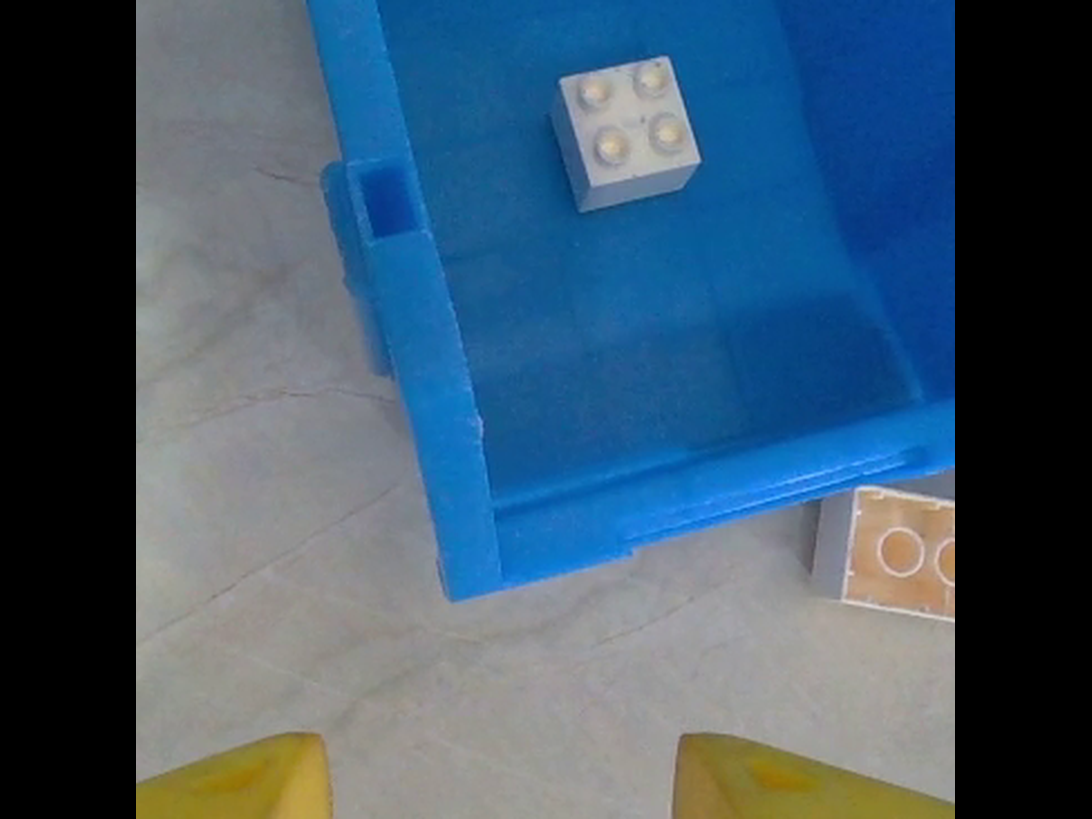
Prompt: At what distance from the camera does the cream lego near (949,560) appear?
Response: 0.233 meters

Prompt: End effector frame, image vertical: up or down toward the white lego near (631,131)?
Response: up

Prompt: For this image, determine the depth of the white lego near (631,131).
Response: 0.235 meters

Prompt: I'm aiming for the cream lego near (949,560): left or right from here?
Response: right

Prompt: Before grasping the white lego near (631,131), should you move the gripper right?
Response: yes

